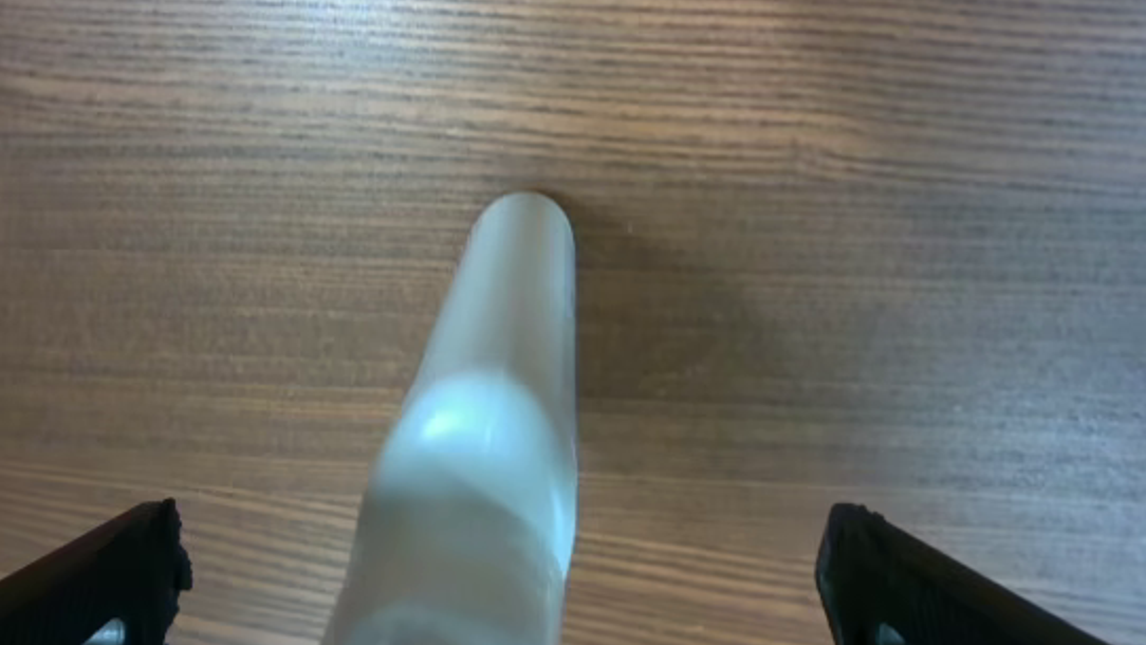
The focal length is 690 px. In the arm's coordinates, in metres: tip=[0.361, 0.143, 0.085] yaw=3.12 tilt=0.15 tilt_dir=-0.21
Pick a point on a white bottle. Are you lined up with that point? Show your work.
White bottle: at (449, 607)
Going straight down, the gripper lands at: (498, 535)
Error right in the image ≈ -0.002 m
Error up in the image ≈ 0.006 m (as if seen from straight overhead; perspective puts the point's pixel below the landing spot)
Image right, in the arm's axes = (cos(yaw), sin(yaw)) = (cos(3.12), sin(3.12)) = (-1.000, 0.022)
Image up, in the arm's axes = (-sin(yaw), cos(yaw)) = (-0.022, -1.000)
Move = error right × image right + error up × image up = -0.002 × (-1.000, 0.022) + 0.006 × (-0.022, -1.000) = (0.002, -0.006) m
Goal = tip + move = (0.361, 0.143) + (0.002, -0.006) = (0.363, 0.137) m
Distance to move = √(0.002² + (-0.006)²) = 0.006 m
Lined up (within 0.02 m)? 0.006 < 0.02, so yes
